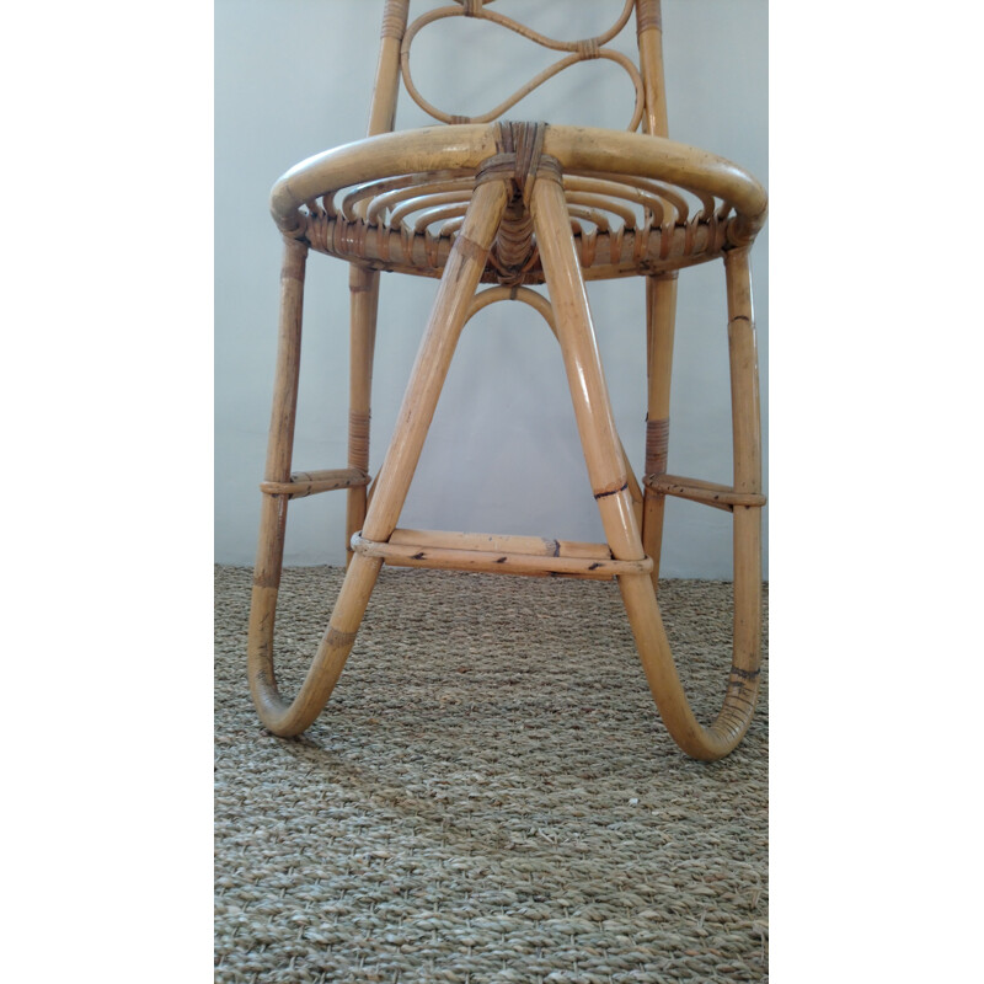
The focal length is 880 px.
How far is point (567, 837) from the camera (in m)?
0.66
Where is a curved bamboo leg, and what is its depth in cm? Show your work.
Location: (616, 482)
Endpoints: (552, 182), (710, 758)
Apparent size = sqrt((710 - 552)**2 + (758 - 182)**2) = 597 px
Physical size ~ 43.8 cm
Distance = focal length * physical size / apparent size = 880 * 43.8 / 597 = 64.6 cm
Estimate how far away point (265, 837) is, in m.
0.65
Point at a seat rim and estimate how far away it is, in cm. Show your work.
Location: (555, 145)
Endpoints: (282, 175), (761, 186)
Apparent size = sqrt((761 - 282)**2 + (186 - 175)**2) = 479 px
Physical size ~ 36.0 cm
Distance = focal length * physical size / apparent size = 880 * 36.0 / 479 = 66.1 cm
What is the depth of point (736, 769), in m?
0.77
